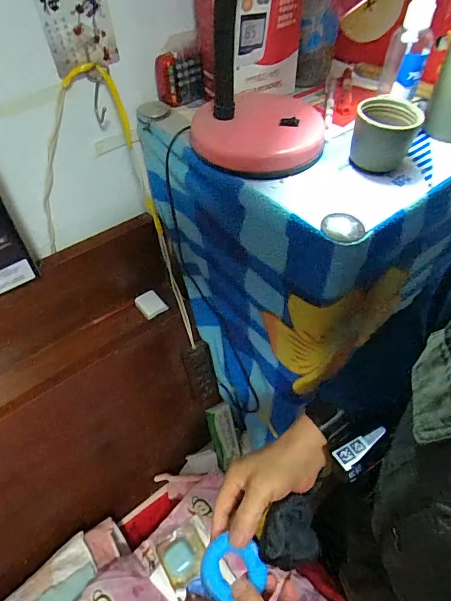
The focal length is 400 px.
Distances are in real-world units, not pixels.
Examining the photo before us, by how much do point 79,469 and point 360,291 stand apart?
0.596 metres

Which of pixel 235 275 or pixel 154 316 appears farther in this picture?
pixel 154 316

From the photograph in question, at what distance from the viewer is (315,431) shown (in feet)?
1.461

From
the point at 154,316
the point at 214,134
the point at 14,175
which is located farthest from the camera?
the point at 154,316

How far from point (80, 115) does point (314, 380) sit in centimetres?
44.7

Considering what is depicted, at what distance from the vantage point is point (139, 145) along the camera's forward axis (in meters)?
0.558

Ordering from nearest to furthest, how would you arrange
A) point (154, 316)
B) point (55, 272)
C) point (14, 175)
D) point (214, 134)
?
point (214, 134), point (14, 175), point (55, 272), point (154, 316)

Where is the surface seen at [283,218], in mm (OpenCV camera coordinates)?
(54, -76, 373)

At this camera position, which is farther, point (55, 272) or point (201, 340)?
point (201, 340)

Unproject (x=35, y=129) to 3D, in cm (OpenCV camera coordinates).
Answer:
(-22.3, -20.1, 47.2)

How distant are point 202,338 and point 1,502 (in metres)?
0.412

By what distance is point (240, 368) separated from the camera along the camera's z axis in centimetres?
69.0

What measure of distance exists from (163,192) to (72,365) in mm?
305

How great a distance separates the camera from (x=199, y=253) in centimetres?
58.2

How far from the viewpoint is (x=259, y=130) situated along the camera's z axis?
43.9 cm

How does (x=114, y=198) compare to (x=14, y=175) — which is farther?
(x=114, y=198)

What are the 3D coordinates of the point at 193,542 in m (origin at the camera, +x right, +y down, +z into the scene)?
(-0.057, 0.433, 0.718)

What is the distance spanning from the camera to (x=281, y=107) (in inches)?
18.58

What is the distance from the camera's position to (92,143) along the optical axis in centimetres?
52.9

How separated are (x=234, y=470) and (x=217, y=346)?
10.81 inches

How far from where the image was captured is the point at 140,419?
0.742 meters

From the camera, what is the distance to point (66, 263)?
578 millimetres

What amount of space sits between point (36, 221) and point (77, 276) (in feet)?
0.336
